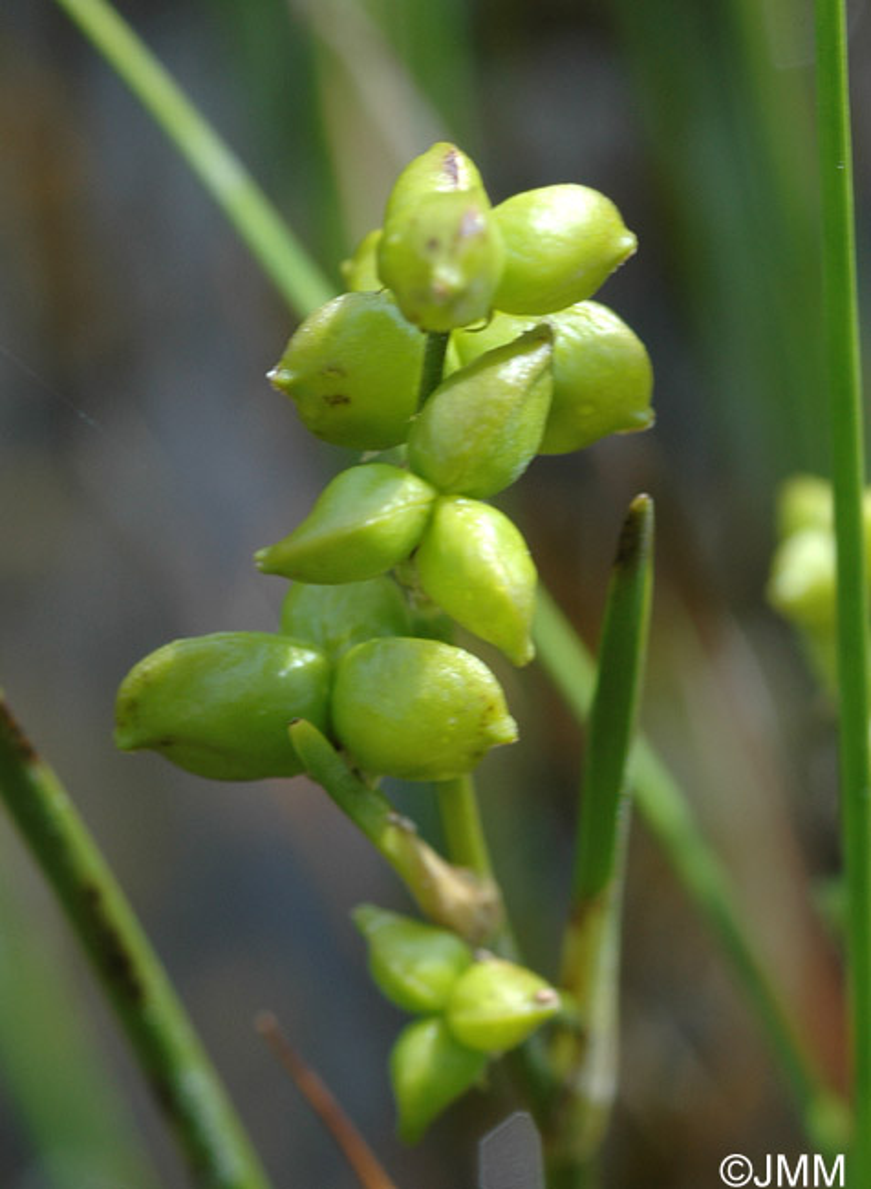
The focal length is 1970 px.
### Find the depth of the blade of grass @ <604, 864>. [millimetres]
The estimated depth of the blade of grass @ <604, 864> from the camera is 65 mm.

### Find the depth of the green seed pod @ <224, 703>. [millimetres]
The estimated depth of the green seed pod @ <224, 703> from the camera is 57 mm.

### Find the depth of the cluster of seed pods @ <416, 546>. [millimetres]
The estimated depth of the cluster of seed pods @ <416, 546> from the camera is 57 mm.

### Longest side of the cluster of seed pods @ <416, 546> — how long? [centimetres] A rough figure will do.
The maximum extent of the cluster of seed pods @ <416, 546> is roughly 3 cm.

